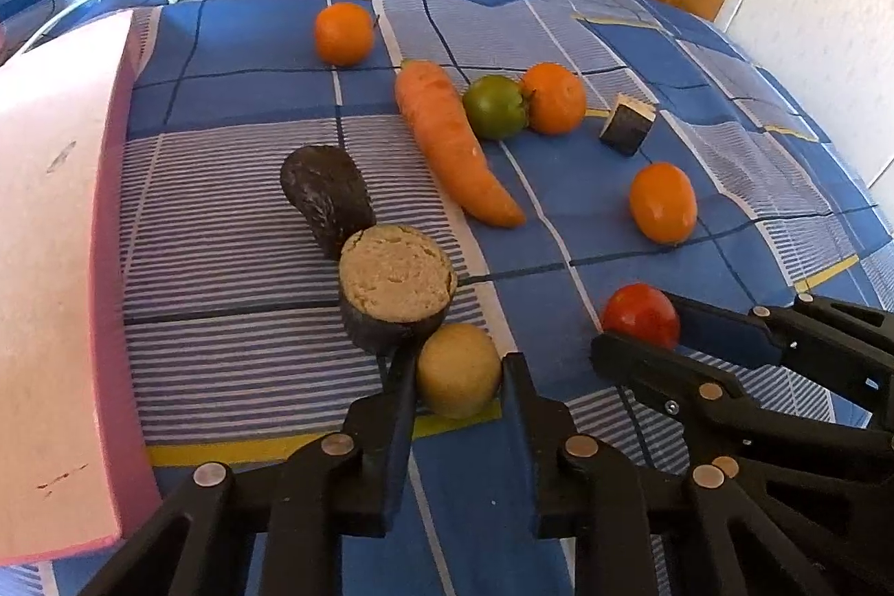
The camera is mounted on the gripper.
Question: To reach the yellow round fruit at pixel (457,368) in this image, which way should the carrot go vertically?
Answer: down

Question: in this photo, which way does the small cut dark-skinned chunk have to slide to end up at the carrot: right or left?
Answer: left

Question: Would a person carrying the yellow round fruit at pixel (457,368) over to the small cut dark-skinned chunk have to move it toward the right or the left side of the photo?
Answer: right

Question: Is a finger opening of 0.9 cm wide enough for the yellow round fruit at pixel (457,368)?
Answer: no

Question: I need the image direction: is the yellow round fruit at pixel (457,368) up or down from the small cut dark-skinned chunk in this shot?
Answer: down

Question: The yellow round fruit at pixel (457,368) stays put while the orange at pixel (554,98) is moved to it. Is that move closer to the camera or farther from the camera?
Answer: closer

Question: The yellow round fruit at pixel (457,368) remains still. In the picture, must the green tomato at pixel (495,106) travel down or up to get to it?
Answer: down

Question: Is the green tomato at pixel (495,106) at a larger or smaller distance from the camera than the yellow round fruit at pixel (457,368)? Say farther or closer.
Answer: farther

